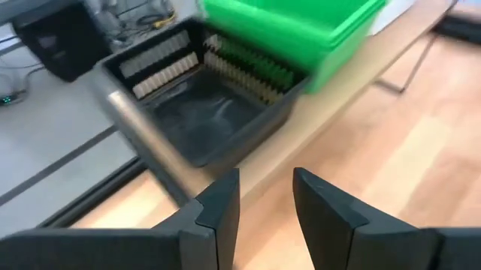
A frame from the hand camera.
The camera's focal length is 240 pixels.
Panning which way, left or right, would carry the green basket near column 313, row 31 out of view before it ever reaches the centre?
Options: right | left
left
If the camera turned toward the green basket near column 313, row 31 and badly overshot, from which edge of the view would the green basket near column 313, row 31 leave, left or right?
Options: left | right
left
